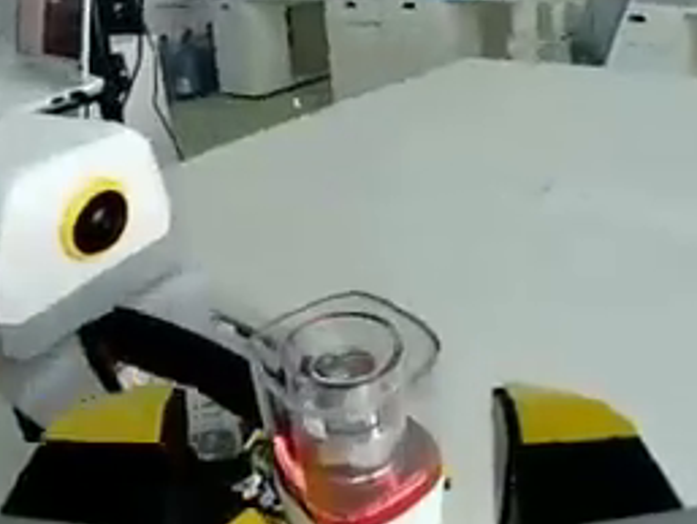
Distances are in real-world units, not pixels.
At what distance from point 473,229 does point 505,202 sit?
6.4 cm

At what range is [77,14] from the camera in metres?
0.588

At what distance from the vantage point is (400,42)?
2.829 metres

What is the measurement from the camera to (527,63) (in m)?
1.084

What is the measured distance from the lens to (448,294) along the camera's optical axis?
431 mm

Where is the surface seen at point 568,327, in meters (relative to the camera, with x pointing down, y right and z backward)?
(0.050, 0.151, -0.376)

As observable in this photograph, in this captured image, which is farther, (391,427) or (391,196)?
(391,196)

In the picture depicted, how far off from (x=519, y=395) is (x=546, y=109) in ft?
2.594

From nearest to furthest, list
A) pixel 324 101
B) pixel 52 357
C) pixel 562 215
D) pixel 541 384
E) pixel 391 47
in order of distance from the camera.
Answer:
1. pixel 52 357
2. pixel 541 384
3. pixel 562 215
4. pixel 391 47
5. pixel 324 101

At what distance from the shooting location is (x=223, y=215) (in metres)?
0.586

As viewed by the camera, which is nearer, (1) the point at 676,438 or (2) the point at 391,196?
(1) the point at 676,438

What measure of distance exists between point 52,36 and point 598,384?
2.453 ft

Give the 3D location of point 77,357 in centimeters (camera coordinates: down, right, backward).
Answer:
(3.5, -8.8, -17.4)

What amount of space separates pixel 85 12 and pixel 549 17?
287.0 cm

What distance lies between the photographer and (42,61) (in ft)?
2.302

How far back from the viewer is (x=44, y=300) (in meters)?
0.158

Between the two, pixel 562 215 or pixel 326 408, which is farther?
pixel 562 215

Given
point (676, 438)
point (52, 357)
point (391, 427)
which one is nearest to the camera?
point (391, 427)

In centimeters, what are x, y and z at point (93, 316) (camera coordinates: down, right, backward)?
(2.2, -8.6, -18.2)

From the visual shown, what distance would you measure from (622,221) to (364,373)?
0.450m

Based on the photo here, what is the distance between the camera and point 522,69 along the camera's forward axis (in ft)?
3.454

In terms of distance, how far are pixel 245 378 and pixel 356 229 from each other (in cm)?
35.7

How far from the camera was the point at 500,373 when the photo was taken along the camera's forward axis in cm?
34.8
